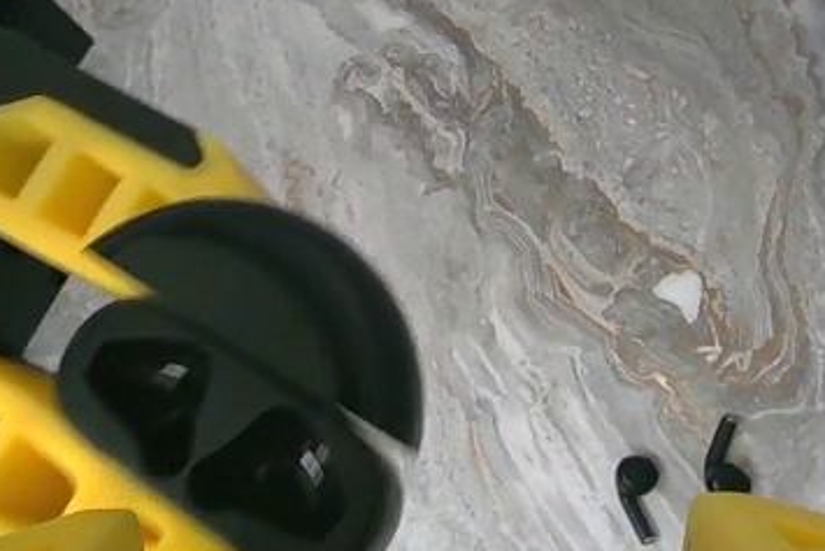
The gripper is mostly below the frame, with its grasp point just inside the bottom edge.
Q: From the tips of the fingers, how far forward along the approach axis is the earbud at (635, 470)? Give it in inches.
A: 8.1 inches
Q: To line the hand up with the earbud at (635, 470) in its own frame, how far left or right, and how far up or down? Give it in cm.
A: right by 9.1 centimetres, down by 17.7 centimetres
